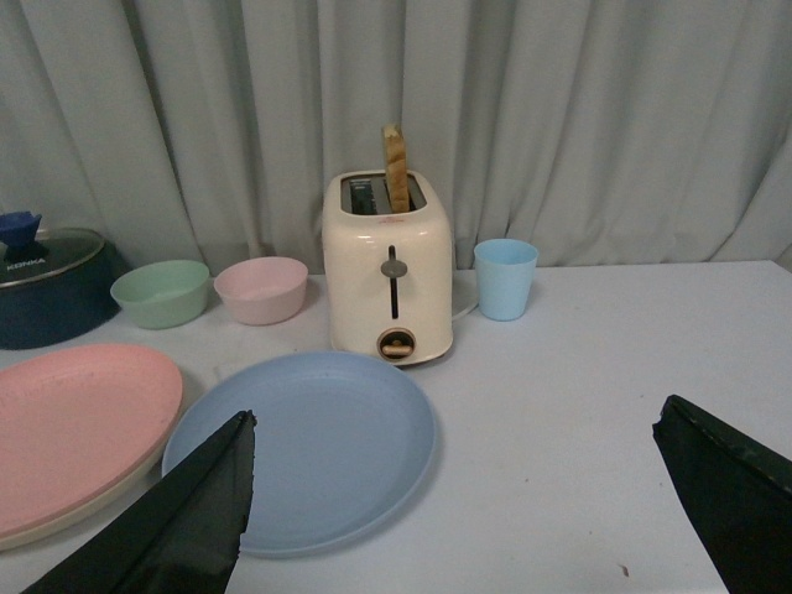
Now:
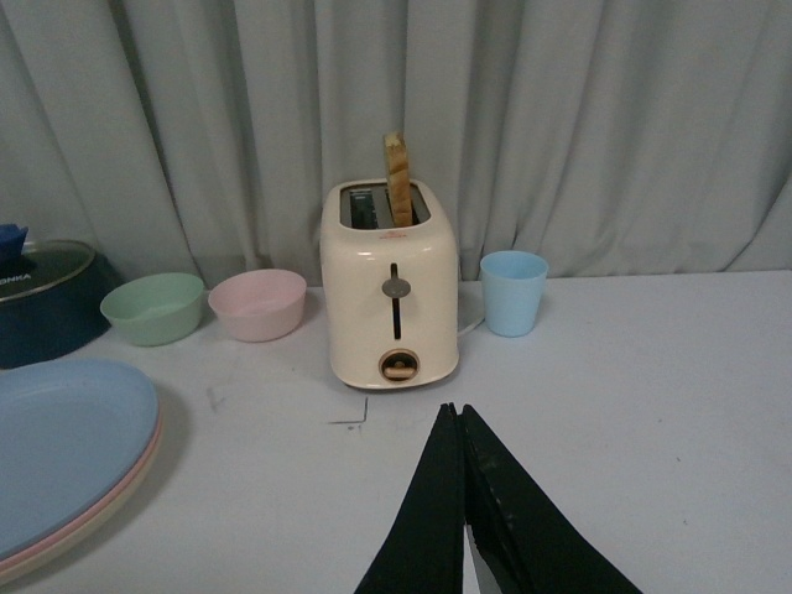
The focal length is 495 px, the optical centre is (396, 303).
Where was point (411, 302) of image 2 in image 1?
[408, 282]
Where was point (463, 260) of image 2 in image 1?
[458, 248]
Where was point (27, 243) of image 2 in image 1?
[40, 230]
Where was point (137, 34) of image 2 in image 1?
[149, 30]
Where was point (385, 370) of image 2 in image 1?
[383, 348]
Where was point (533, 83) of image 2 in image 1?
[525, 79]
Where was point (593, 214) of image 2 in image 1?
[582, 205]
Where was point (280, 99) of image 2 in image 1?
[284, 93]
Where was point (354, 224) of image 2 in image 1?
[354, 211]
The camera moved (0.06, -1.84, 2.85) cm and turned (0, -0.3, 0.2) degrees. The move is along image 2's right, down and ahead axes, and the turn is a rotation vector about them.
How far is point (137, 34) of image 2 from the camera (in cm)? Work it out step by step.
Same point in image 1: (149, 30)
Lens distortion: small
With the camera's turn undone = (149, 30) rotated by (0, 0.3, -0.2) degrees = (151, 32)
Parallax in x = 151 - 137 = 14 px
Pixels from centre = 151 - 396 = -245 px
Depth = (focal length * move right - pixels from centre * move ahead) / parallax = (495 * 0.06 - (-245) * 2.85) / 14 = (29.7 - (-698.25)) / 14 = 727.95 / 14 = 52.0 cm
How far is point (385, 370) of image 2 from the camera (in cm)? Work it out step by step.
Same point in image 1: (383, 348)
Lens distortion: small
With the camera's turn undone = (383, 348) rotated by (0, 0.3, -0.2) degrees = (386, 348)
Parallax in y = 348 - 370 = -22 px
Pixels from centre = 348 - 303 = 45 px
Depth = (focal length * move down - pixels from centre * move ahead) / parallax = (495 * (-1.84) - 45 * 2.85) / (-22) = (-910.8 - 128.25) / (-22) = -1039.05 / (-22) = 47.2 cm
